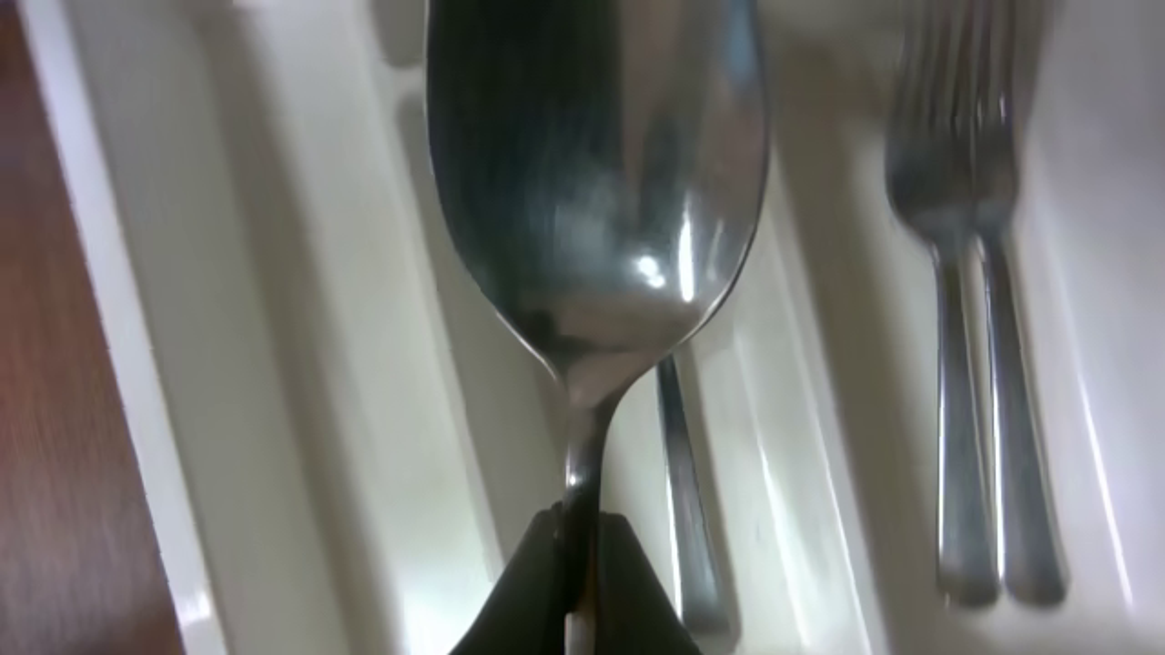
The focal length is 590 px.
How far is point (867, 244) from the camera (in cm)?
20.0
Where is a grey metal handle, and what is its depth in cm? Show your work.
Location: (1033, 563)
Endpoints: (1005, 250), (1037, 605)
Apparent size = √((1037 − 1005)² + (605 − 250)²) = 356 px
Physical size ≈ 12.3 cm
Distance from the camera = focal length × physical size / apparent size = 590 × 12.3 / 356 = 20.4 cm
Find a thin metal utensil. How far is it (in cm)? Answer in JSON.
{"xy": [929, 139], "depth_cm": 19.7}
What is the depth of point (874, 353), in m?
0.20
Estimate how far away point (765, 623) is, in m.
0.21
